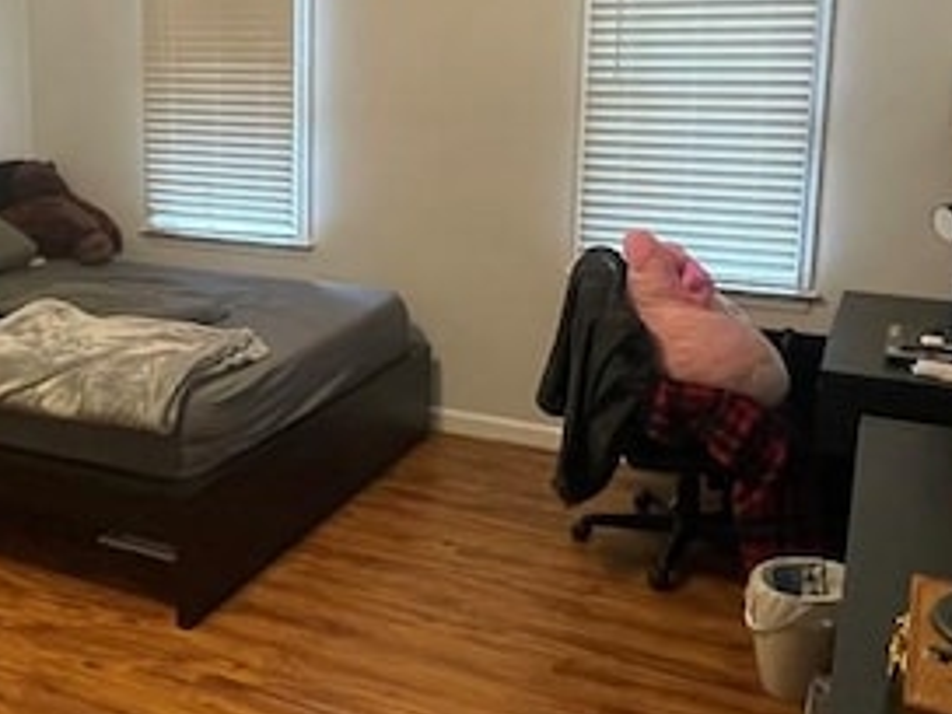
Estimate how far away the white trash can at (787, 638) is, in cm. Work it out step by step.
Opposite edges: (799, 556), (775, 698)
Real span ≈ 34.8 cm
Span in pixels = sqrt((799 - 775)^2 + (698 - 556)^2) = 144 px
Focal length ≈ 1090 px
Depth = focal length * real span / span in pixels = 1090 * 34.8 / 144 = 263.4 cm
